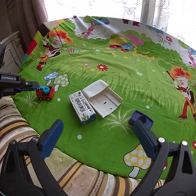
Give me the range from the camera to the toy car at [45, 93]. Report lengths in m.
0.217 m
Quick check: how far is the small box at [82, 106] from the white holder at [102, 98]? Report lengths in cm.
6.0 cm
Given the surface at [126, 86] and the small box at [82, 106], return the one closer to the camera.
The small box at [82, 106]
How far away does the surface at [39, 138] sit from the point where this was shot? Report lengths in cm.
6.9 cm
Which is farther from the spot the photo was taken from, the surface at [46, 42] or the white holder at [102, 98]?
The surface at [46, 42]
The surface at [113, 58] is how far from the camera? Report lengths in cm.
33.1 cm
